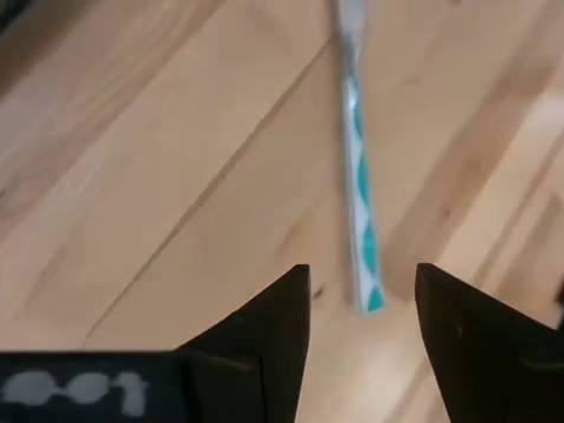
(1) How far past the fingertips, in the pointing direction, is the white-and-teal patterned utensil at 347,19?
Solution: around 11.0 cm
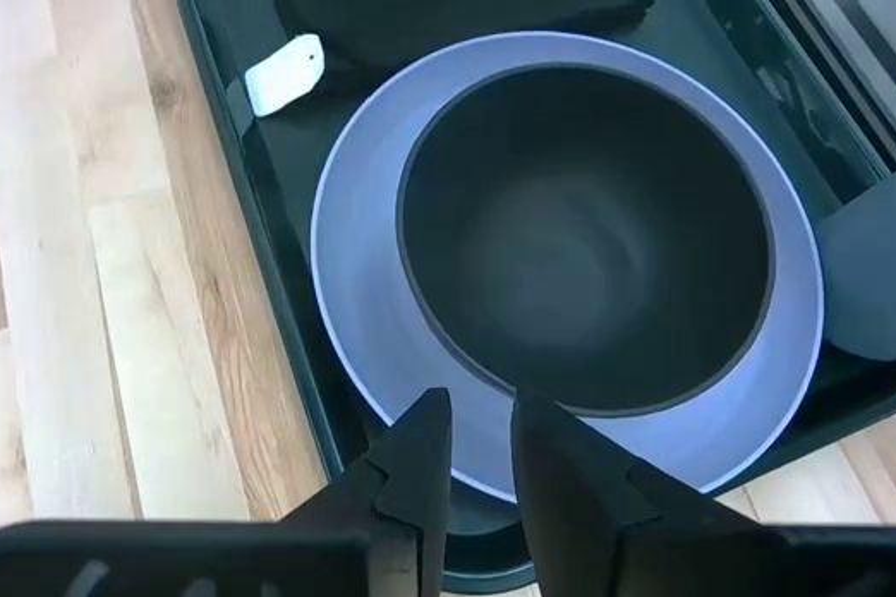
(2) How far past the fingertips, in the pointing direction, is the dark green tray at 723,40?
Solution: around 31.5 cm
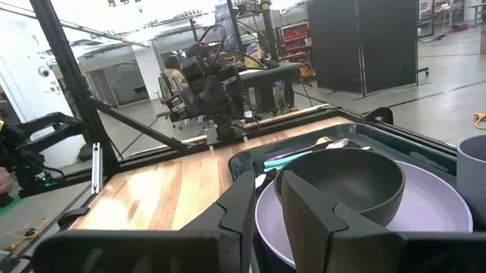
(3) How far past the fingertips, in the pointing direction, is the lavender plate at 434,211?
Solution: around 15.6 cm
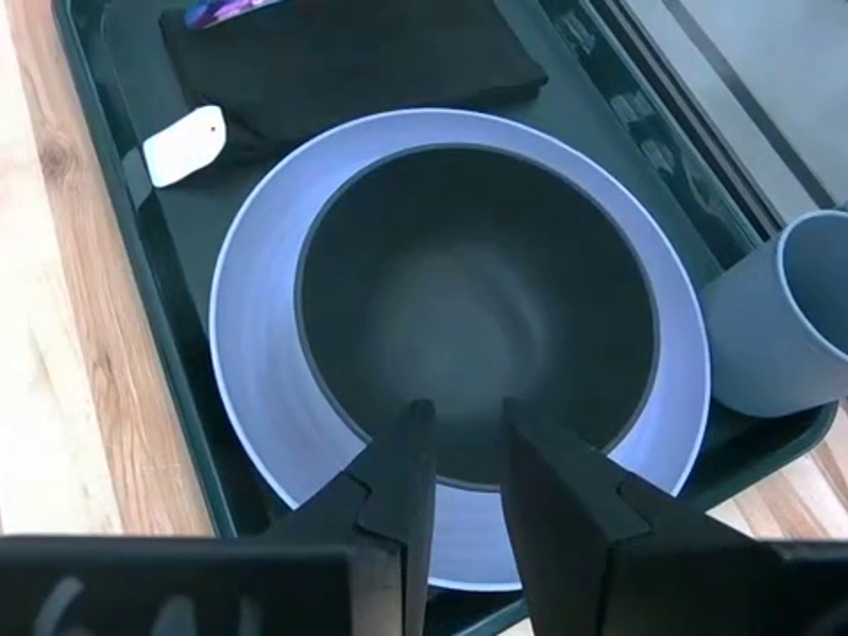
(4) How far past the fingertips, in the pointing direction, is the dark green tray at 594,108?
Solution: around 34.1 cm
